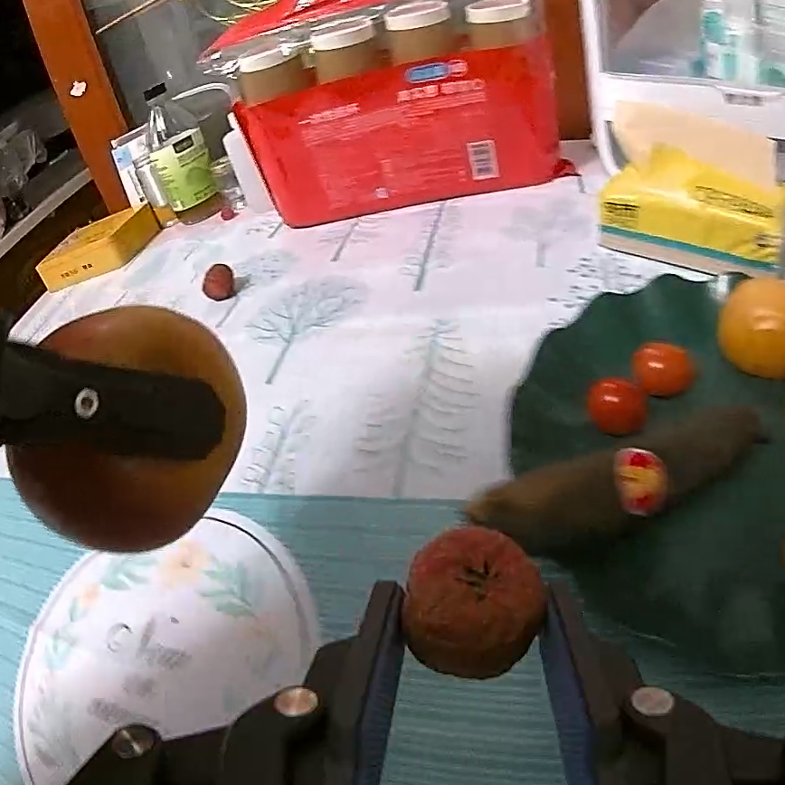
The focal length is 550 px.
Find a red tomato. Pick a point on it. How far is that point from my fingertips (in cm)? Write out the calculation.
Where the fingertips would meet: at (474, 604), depth ≈ 12.9 cm
Red tomato: at (616, 403), depth ≈ 25.2 cm
Forward = object depth - fingertip depth = 25.2 - 12.9 = 12.3 cm
Right of the fingertips ≈ 6.7 cm
Down from the fingertips ≈ -5.9 cm
Distance = sqrt(forward^2 + right^2 + down^2) = sqrt(12.3^2 + 6.7^2 + (-5.9)^2) = 15.2 cm
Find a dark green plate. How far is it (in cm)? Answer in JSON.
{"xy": [702, 579], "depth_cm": 20.5}
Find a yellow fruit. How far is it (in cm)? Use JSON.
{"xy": [767, 326], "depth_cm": 24.6}
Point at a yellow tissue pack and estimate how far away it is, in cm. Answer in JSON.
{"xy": [672, 207], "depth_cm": 33.1}
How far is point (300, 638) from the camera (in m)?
0.227
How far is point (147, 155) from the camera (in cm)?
55.6
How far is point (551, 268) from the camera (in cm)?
38.1
